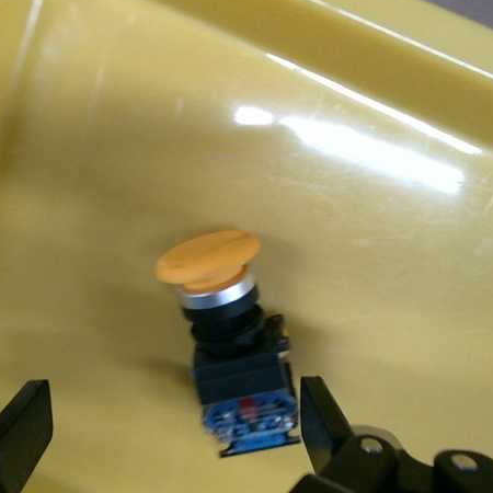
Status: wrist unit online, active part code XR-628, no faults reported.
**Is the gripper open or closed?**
The gripper is open.

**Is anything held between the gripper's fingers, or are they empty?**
They are empty.

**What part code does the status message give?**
XR-628

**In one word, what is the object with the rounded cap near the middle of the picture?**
Button

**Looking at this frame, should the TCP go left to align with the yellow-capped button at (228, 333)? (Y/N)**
N

